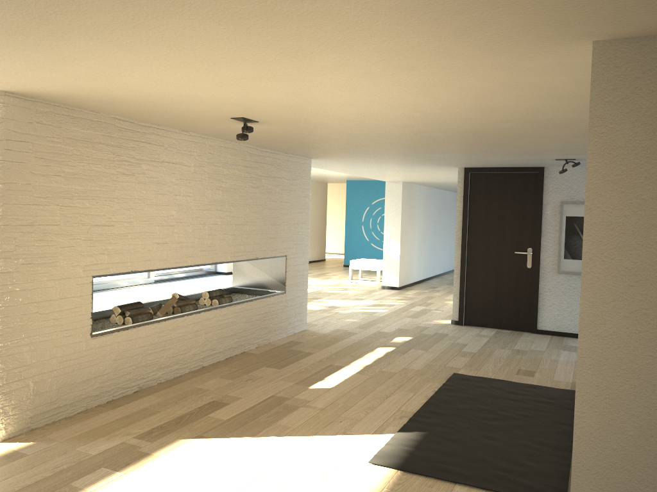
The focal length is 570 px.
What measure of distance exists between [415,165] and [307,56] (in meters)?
4.81

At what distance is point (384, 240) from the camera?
33.8 feet

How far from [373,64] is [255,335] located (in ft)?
12.2

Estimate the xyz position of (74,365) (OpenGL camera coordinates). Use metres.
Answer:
(-1.62, -0.81, -3.62)

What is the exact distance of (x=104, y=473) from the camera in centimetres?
285

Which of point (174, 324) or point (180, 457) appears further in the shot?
point (174, 324)

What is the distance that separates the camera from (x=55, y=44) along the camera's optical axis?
218cm

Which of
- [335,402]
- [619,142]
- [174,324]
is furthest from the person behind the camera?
[174,324]

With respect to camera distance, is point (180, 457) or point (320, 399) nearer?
point (180, 457)

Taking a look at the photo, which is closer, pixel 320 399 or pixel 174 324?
pixel 320 399

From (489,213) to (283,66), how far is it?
4.99 metres

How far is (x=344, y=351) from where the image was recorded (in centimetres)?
554

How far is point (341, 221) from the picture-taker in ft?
61.2

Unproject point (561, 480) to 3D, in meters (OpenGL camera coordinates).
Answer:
(1.18, -1.23, -2.89)

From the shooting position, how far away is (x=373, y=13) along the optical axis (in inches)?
68.8

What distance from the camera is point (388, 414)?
151 inches

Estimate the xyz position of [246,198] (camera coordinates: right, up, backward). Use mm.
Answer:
(-763, 377, -5303)

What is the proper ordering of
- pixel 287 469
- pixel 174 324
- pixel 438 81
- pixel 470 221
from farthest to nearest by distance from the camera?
pixel 470 221 → pixel 174 324 → pixel 287 469 → pixel 438 81

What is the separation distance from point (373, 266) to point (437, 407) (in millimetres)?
7050

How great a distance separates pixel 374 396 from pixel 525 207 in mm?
3554

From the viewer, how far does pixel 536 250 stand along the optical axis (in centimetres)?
663

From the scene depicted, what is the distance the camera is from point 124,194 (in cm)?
394

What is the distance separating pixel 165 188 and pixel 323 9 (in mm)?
2868
